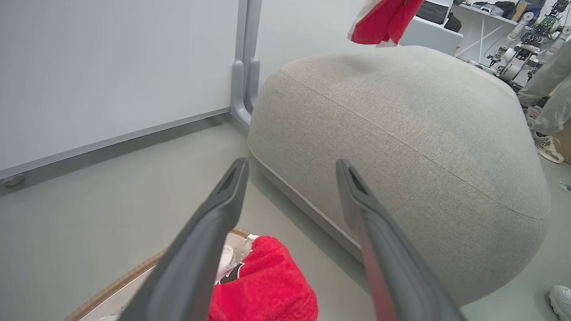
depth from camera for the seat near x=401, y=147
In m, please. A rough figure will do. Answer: 0.33m.
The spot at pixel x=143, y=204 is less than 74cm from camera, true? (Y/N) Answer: Y.
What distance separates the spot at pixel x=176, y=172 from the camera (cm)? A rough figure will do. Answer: 60cm.
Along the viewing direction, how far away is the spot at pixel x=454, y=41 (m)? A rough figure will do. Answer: 2.03m.
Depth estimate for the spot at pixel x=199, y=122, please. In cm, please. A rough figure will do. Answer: 78cm.
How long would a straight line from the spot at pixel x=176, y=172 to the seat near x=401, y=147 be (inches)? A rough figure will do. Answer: 22in.
